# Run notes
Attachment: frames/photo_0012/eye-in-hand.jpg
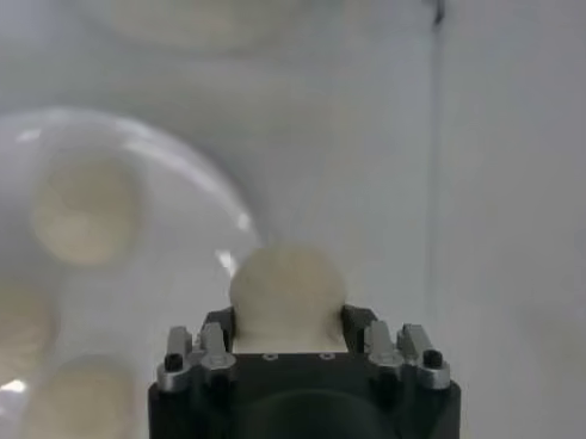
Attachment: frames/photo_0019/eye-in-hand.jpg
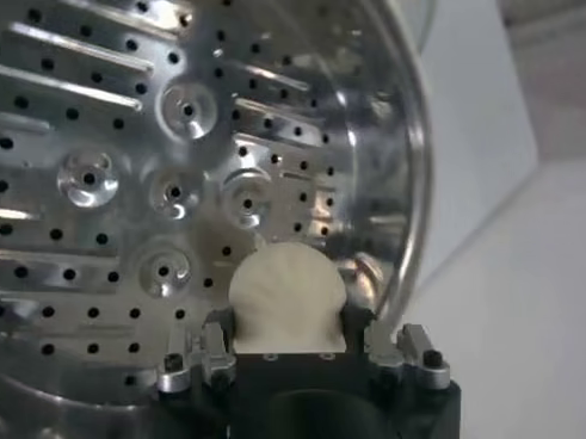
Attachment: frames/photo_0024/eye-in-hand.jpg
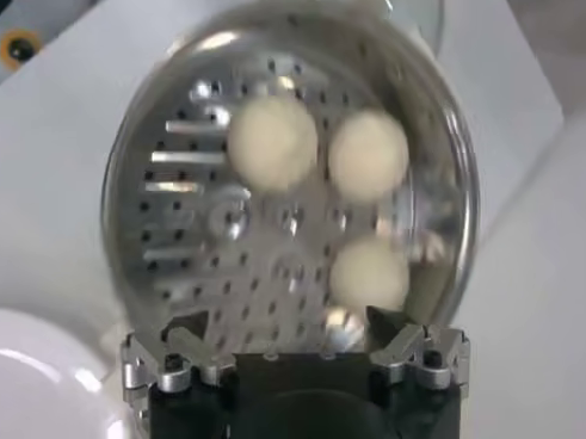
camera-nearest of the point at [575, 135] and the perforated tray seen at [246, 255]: The perforated tray seen at [246, 255]
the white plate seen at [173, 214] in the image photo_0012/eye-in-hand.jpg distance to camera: 33.2cm
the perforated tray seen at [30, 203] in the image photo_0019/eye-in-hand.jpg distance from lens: 20.8cm
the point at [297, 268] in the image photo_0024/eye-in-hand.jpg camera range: 34.9cm
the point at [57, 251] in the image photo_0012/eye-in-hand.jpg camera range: 29.6cm
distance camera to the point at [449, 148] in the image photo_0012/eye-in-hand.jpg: 47.2cm
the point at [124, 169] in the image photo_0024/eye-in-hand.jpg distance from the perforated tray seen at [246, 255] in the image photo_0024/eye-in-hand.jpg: 11.8cm
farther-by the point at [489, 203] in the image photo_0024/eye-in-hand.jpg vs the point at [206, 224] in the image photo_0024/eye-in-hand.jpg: 35.2cm
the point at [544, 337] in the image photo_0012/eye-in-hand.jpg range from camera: 51.9cm
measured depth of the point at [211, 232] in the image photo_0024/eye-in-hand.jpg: 31.4cm
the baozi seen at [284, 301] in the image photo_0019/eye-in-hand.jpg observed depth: 22.0cm
